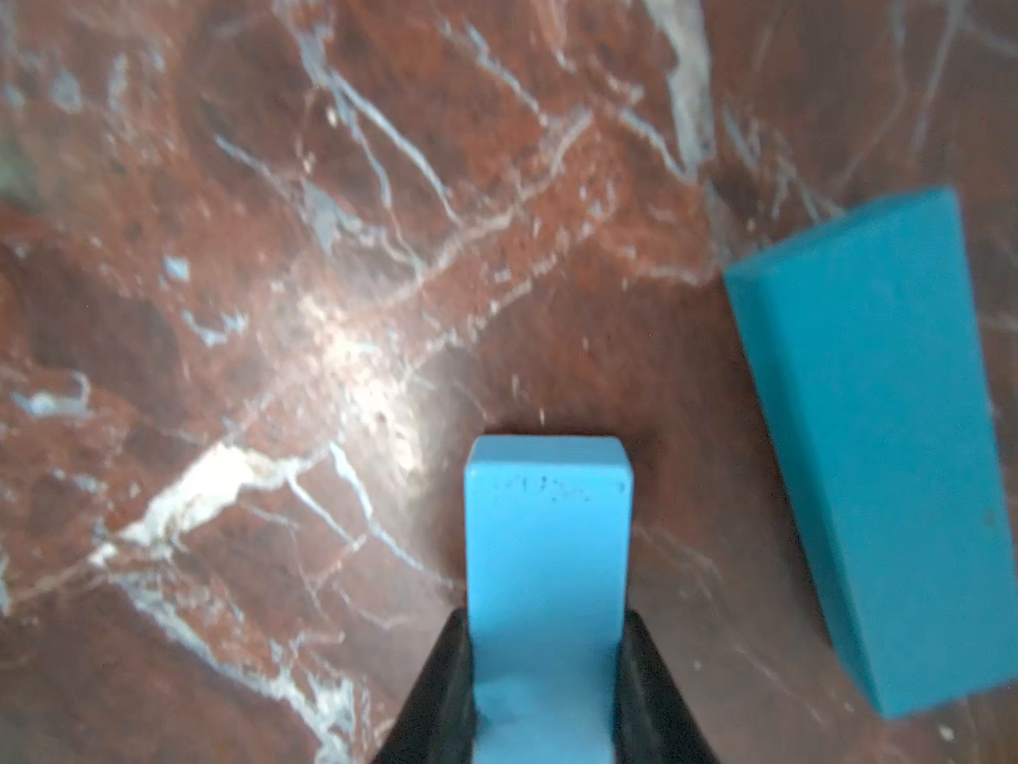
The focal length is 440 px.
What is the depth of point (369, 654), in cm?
10.2
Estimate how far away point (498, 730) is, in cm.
8.7
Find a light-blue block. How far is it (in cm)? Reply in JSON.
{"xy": [548, 487], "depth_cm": 7.5}
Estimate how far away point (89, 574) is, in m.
0.10
